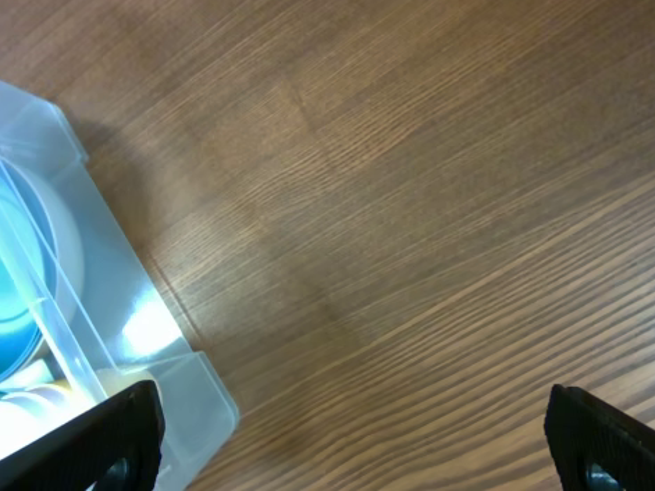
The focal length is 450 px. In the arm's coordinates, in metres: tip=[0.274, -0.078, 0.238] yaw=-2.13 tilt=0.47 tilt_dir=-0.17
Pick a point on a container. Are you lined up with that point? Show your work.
Container: pixel (109, 342)
Spot straight below the gripper: (429, 286)
Error right in the picture ≈ -0.199 m
Error up in the picture ≈ -0.033 m
Picture right, in the arm's axes = (cos(yaw), sin(yaw)) = (cos(-2.13), sin(-2.13)) = (-0.531, -0.848)
Picture up, in the arm's axes = (-sin(yaw), cos(yaw)) = (0.848, -0.531)
Move = error right · picture right + error up · picture up = -0.199 · (-0.531, -0.848) + (-0.033) · (0.848, -0.531) = (0.078, 0.186) m
New position = tip + move = (0.274, -0.078) + (0.078, 0.186) = (0.352, 0.108) m
Length of the move = √(0.078² + 0.186²) = 0.202 m
Lined up (within 0.02 m)? 0.202 ≥ 0.02, so no
